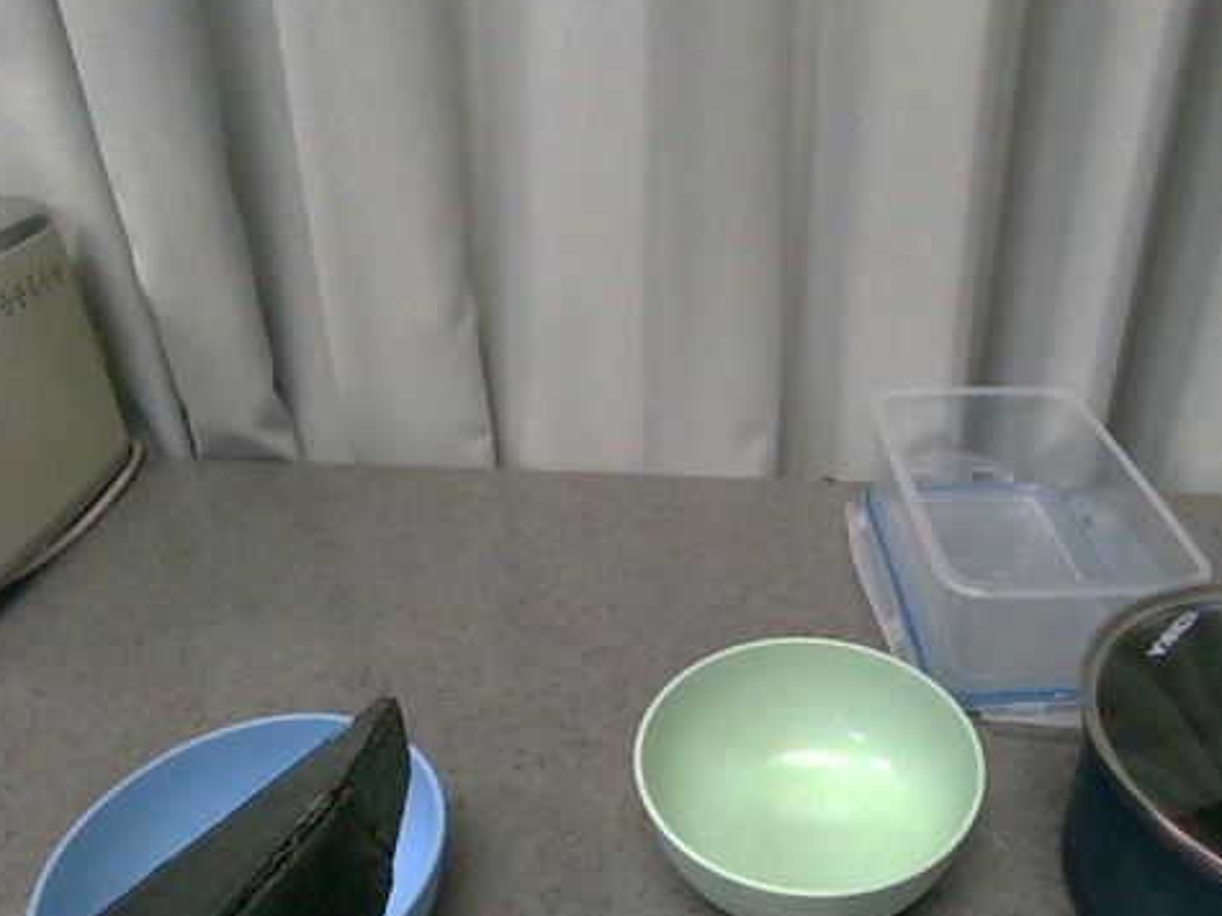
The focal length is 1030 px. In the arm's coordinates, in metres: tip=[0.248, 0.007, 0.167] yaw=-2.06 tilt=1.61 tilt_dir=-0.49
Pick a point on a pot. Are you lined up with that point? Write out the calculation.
Pot: pixel (1169, 855)
Spot straight below the gripper: below the picture
Gap right in the picture ~ 0.131 m
Gap up in the picture ~ 0.162 m
Picture right, in the arm's axes = (cos(yaw), sin(yaw)) = (cos(-2.06), sin(-2.06)) = (-0.470, -0.883)
Picture up, in the arm's axes = (-sin(yaw), cos(yaw)) = (0.883, -0.470)
Move = gap right * picture right + gap up * picture up = 0.131 * (-0.470, -0.883) + 0.162 * (0.883, -0.470) = (0.081, -0.192) m
Target = tip + move = (0.248, 0.007) + (0.081, -0.192) = (0.329, -0.185) m
Distance to move = sqrt(0.081**2 + (-0.192)**2) = 0.208 m
Lined up (within 0.02 m)? 0.208 >= 0.02, so no
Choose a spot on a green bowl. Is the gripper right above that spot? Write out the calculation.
Green bowl: pixel (809, 770)
Spot straight below the gripper: below the picture
Gap right in the picture ~ 0.023 m
Gap up in the picture ~ 0.266 m
Picture right, in the arm's axes = (cos(yaw), sin(yaw)) = (cos(-2.06), sin(-2.06)) = (-0.470, -0.883)
Picture up, in the arm's axes = (-sin(yaw), cos(yaw)) = (0.883, -0.470)
Move = gap right * picture right + gap up * picture up = 0.023 * (-0.470, -0.883) + 0.266 * (0.883, -0.470) = (0.224, -0.145) m
Target = tip + move = (0.248, 0.007) + (0.224, -0.145) = (0.472, -0.138) m
Distance to move = sqrt(0.224**2 + (-0.145)**2) = 0.267 m
Lined up (within 0.02 m)? 0.267 >= 0.02, so no
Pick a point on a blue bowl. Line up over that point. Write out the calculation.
Blue bowl: pixel (201, 778)
Spot straight below the gripper: below the picture
Gap right in the picture ~ -0.221 m
Gap up in the picture ~ 0.224 m
Picture right, in the arm's axes = (cos(yaw), sin(yaw)) = (cos(-2.06), sin(-2.06)) = (-0.470, -0.883)
Picture up, in the arm's axes = (-sin(yaw), cos(yaw)) = (0.883, -0.470)
Move = gap right * picture right + gap up * picture up = -0.221 * (-0.470, -0.883) + 0.224 * (0.883, -0.470) = (0.302, 0.090) m
Target = tip + move = (0.248, 0.007) + (0.302, 0.090) = (0.550, 0.097) m
Distance to move = sqrt(0.302**2 + 0.090**2) = 0.315 m
Already lined up (within 0.02 m)? 0.315 >= 0.02, so no
